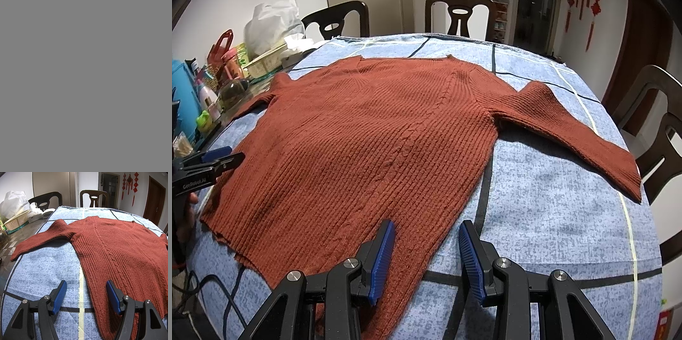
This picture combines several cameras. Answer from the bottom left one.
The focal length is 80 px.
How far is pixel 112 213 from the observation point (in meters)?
0.40

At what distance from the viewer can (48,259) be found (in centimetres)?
15.6

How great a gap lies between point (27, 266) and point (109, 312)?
0.18 m

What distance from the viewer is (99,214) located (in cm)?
37.2

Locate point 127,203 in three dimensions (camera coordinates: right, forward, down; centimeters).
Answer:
(156.2, 213.4, -198.0)

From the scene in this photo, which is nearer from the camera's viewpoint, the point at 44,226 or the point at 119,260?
the point at 119,260

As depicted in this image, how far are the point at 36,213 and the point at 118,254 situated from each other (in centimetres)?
50.1

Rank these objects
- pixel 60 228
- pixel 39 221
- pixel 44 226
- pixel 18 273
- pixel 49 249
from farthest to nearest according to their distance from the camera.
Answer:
pixel 39 221 > pixel 44 226 > pixel 60 228 > pixel 49 249 > pixel 18 273

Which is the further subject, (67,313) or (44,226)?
(44,226)

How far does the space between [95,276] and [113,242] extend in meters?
0.11

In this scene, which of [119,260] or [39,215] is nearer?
[119,260]

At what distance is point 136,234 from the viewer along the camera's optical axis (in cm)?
23.2

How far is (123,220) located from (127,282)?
12.64 inches

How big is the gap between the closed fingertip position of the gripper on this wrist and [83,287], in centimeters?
1.5

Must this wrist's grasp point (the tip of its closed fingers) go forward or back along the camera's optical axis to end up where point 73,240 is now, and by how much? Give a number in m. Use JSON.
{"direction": "forward", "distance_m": 0.059}

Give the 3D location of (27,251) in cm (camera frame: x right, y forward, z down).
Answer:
(-15.0, 17.2, -1.4)

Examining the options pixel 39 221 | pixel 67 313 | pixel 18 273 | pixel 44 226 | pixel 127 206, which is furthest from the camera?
pixel 127 206

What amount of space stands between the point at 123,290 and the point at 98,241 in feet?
0.40

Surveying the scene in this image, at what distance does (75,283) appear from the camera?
0.12m

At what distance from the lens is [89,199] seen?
969mm

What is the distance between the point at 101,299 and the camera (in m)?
0.10

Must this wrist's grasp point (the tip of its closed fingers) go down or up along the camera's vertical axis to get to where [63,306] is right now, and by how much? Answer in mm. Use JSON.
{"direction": "down", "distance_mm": 28}

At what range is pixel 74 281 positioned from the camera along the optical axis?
122 millimetres

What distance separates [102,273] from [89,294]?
0.04m

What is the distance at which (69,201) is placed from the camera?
2.922 ft

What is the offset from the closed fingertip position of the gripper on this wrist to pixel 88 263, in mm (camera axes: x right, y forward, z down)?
(6, 13, -28)

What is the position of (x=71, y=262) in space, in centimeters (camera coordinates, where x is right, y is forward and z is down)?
(-2.5, 14.9, 1.3)
